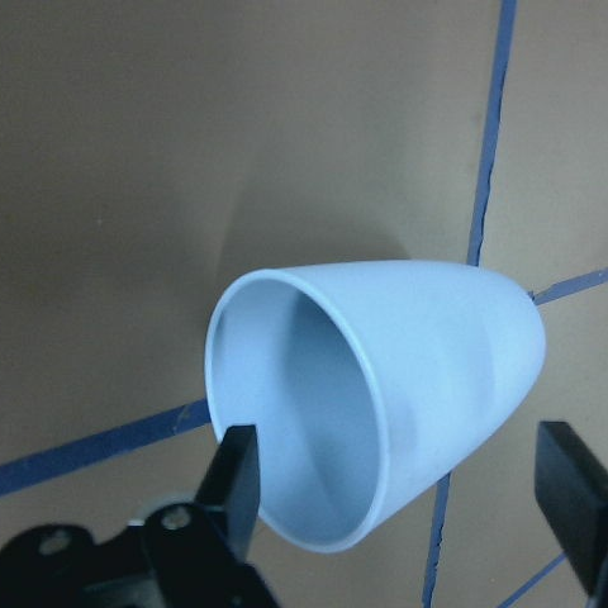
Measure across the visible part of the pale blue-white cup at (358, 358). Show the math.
Actual size ≈ 7.0 cm
Opposite edges: (289, 268), (445, 471)
Apparent size = √((445 - 289)² + (471 - 268)²) = 256 px
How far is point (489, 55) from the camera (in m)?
0.231
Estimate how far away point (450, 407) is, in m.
0.156
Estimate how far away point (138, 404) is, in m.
0.179
